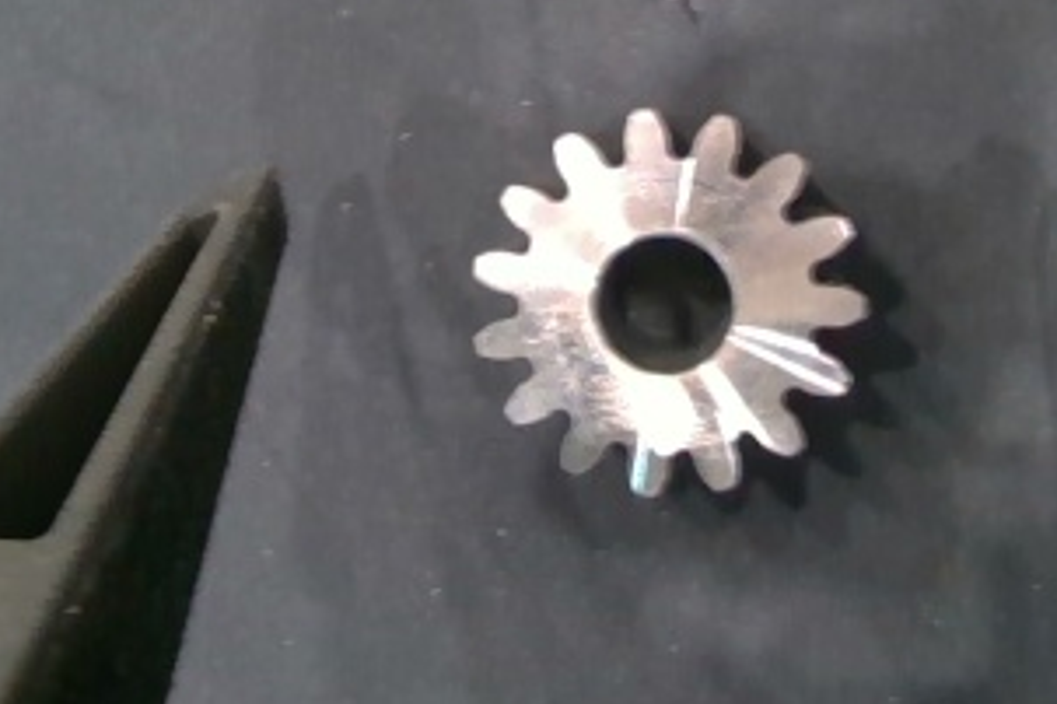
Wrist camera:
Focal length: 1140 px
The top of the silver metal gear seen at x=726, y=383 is 25mm above the table.
